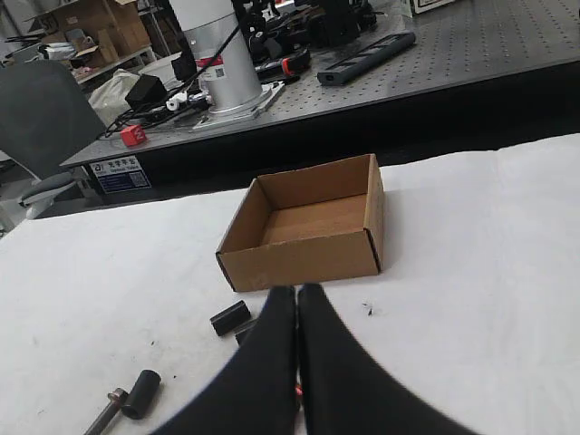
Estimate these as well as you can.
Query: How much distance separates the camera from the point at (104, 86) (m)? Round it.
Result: Approximately 2.50 meters.
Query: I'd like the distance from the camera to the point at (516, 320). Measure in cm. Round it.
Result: Approximately 29 centimeters.
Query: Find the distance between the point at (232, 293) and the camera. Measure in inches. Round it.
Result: Approximately 16 inches.
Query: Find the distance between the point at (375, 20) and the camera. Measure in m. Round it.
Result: Approximately 1.08 meters.
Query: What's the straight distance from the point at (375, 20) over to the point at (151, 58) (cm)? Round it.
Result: Approximately 224 centimeters.
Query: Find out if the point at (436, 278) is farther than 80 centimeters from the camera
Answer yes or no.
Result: No.
